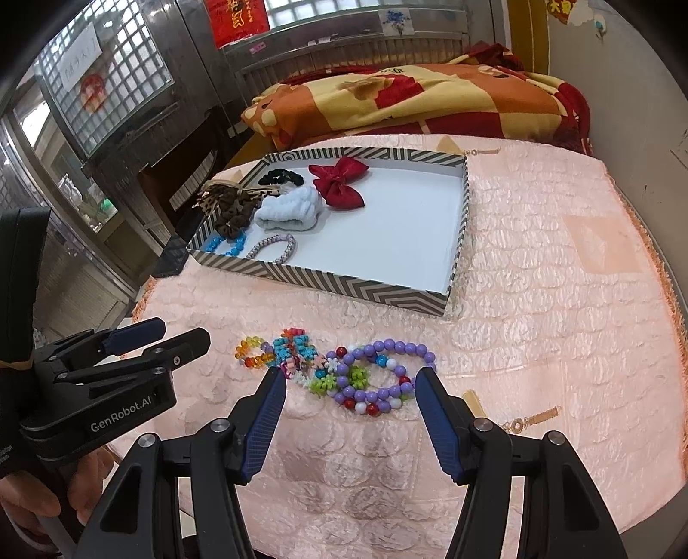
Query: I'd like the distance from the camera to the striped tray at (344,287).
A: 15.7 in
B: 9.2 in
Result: B
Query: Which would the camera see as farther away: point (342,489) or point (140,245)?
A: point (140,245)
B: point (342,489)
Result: A
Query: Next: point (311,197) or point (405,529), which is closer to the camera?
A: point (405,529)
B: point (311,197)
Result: A
